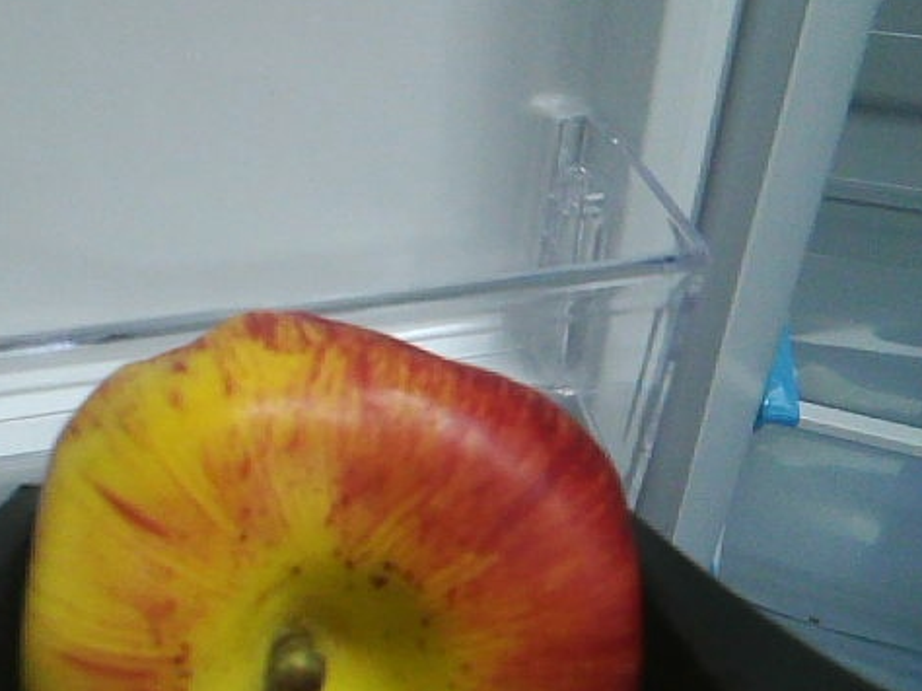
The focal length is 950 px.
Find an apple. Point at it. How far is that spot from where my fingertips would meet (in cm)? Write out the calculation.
Where the fingertips would meet: pixel (325, 555), depth ≈ 12.0 cm
Apple: pixel (335, 582), depth ≈ 8.9 cm
Ahead = object depth - fingertip depth = 8.9 - 12.0 = -3.1 cm
Right of the fingertips ≈ 0.1 cm
Down from the fingertips ≈ -0.5 cm
Total distance = √(ahead² + right² + down²) = √((-3.1)² + 0.1² + (-0.5)²) = 3.1 cm
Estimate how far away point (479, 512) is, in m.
0.077
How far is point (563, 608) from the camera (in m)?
0.077
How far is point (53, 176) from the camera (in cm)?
28.4
